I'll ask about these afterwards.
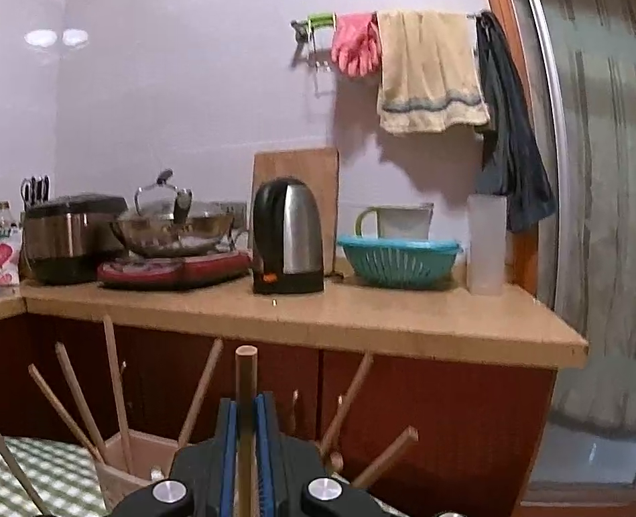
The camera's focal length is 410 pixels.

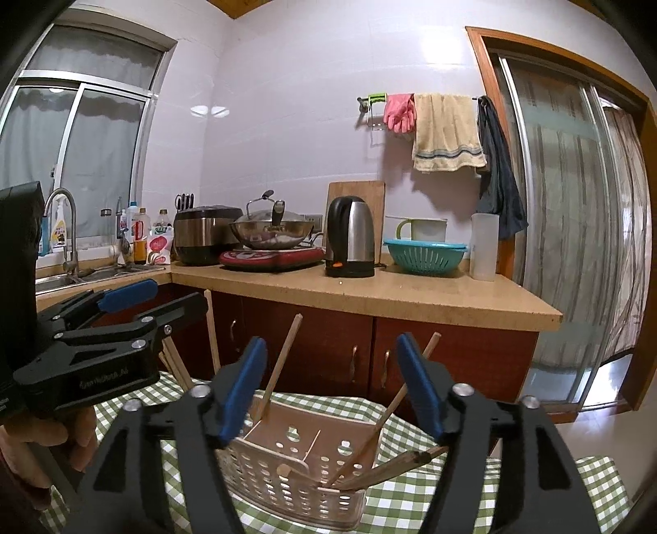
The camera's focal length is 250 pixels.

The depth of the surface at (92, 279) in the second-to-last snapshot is 97 centimetres.
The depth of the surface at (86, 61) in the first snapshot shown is 137 centimetres.
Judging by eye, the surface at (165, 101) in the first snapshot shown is 128 centimetres from the camera.
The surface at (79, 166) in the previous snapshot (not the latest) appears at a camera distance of 141 centimetres.
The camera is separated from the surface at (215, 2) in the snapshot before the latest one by 121 centimetres.
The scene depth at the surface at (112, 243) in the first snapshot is 103 centimetres.
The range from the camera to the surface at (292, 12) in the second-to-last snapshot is 114 centimetres.
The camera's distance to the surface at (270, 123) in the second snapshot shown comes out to 117 centimetres.
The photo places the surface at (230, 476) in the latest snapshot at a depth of 21 centimetres.
